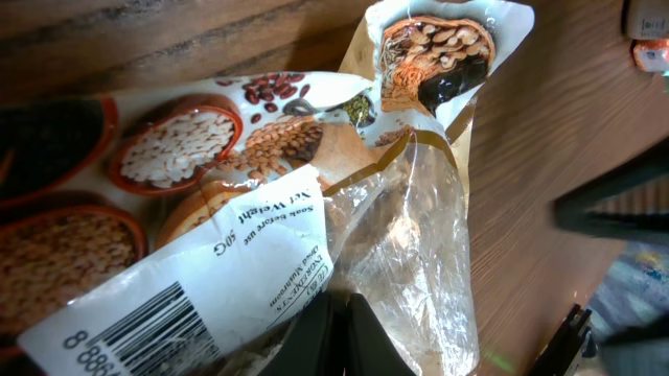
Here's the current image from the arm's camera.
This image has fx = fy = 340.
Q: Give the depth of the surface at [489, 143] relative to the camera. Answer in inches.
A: 6.7
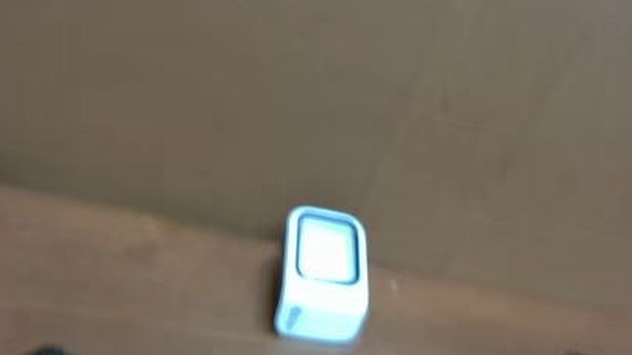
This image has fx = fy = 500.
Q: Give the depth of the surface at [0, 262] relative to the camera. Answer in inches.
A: 19.3
